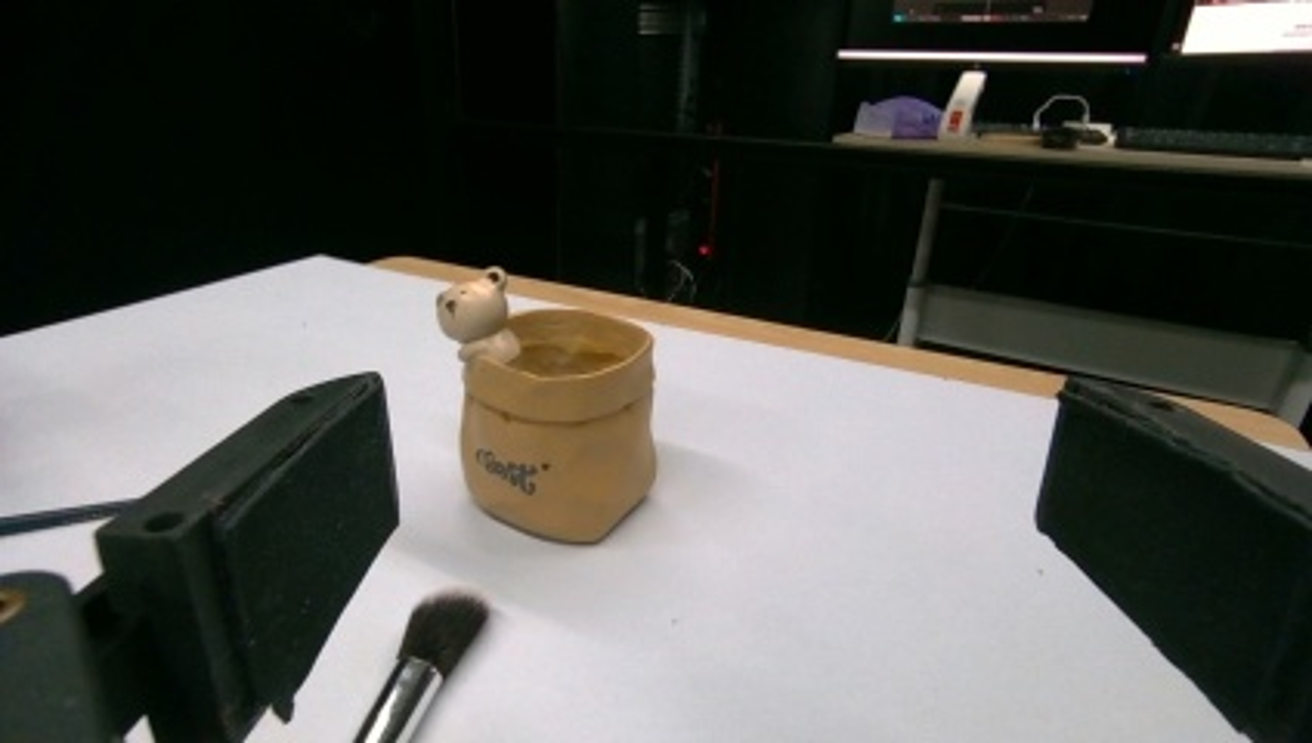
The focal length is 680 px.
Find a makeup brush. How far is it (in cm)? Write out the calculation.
Position in the image: (422, 657)
Edge pixels: (397, 657), (441, 686)
Size in the image = √((441 − 397)² + (686 − 657)²) = 53 px
Real size ≈ 1.6 cm
Distance from the camera = focal length × real size ÷ size in the image = 680 × 1.6 ÷ 53 = 20.5 cm
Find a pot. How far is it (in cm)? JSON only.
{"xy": [561, 422], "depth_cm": 24.8}
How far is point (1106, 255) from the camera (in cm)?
142.3
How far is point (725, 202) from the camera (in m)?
1.98
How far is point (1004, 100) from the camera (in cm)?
136.8
